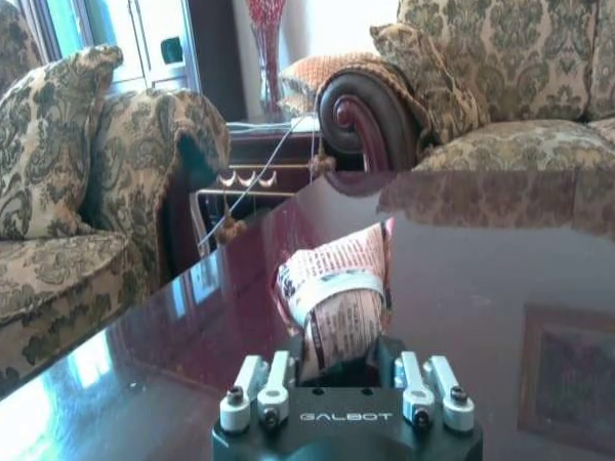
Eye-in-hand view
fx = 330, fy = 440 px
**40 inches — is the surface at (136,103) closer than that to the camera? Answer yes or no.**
yes

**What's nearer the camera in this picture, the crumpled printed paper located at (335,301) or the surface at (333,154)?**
the crumpled printed paper located at (335,301)

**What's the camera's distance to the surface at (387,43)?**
about 113.9 centimeters

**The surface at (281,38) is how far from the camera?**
about 212.8 centimeters

